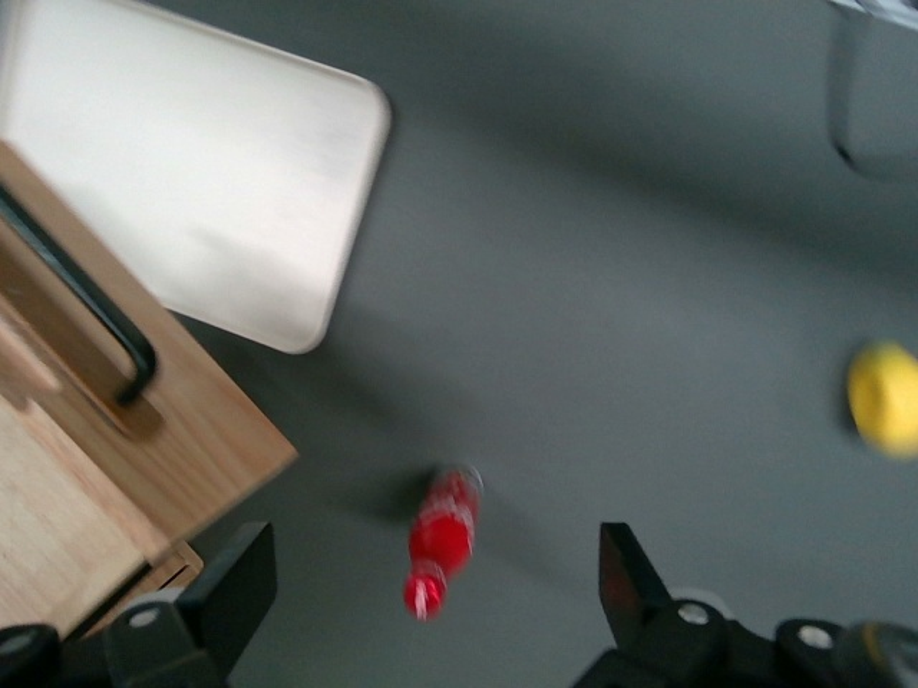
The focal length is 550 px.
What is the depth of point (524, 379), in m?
0.53
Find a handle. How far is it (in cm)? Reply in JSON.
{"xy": [96, 301], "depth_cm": 23.9}
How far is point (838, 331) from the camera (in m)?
0.49
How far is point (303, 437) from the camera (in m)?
0.56
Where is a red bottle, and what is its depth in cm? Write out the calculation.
Pixel: (441, 541)
Edges: (409, 538), (473, 548)
Size in pixels = sqrt((473 - 409)**2 + (548 - 538)**2) = 65 px
Real size ~ 5.2 cm
Distance = focal length * real size / size in pixels = 550 * 5.2 / 65 = 44.0 cm
